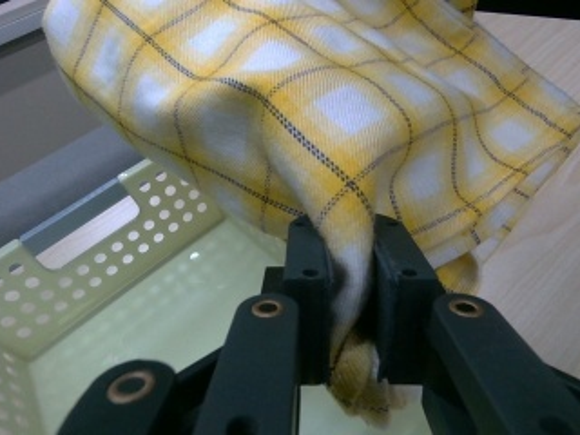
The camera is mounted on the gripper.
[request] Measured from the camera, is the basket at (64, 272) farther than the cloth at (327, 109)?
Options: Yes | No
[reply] Yes
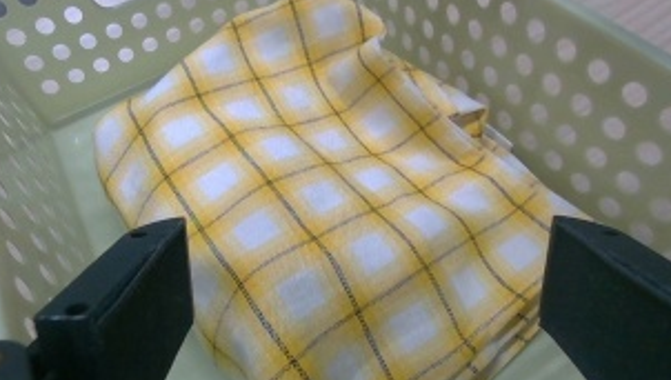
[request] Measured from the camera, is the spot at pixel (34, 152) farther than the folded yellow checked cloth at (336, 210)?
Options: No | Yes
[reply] Yes
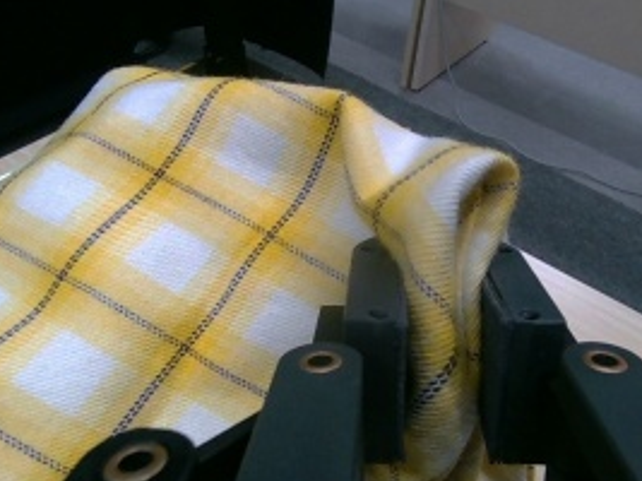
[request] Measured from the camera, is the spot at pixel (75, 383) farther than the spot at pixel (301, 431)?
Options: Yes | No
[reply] Yes
